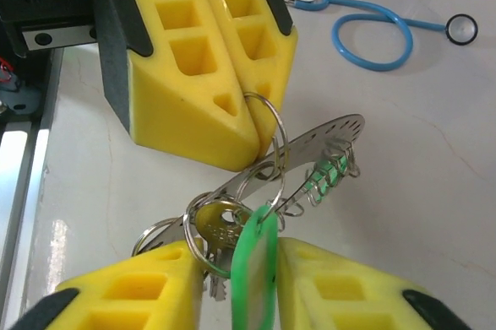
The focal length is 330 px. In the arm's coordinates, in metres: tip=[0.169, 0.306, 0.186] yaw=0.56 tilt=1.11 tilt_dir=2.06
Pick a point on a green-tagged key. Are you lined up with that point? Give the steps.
Green-tagged key: at (253, 284)
Where the gripper would land if lowered vertically: (240, 254)
Gap right in the image: about 0.001 m
Gap up in the image: about -0.011 m
Image right, in the arm's axes = (cos(yaw), sin(yaw)) = (cos(0.56), sin(0.56)) = (0.847, 0.531)
Image up, in the arm's axes = (-sin(yaw), cos(yaw)) = (-0.531, 0.847)
Move = gap right * image right + gap up * image up = 0.001 * (0.847, 0.531) + (-0.011) * (-0.531, 0.847) = (0.007, -0.009) m
Target = tip + move = (0.169, 0.306) + (0.007, -0.009) = (0.176, 0.297) m
Distance to move = sqrt(0.007^2 + (-0.009)^2) = 0.011 m
Lined up (within 0.02 m)? 0.011 < 0.02, so yes
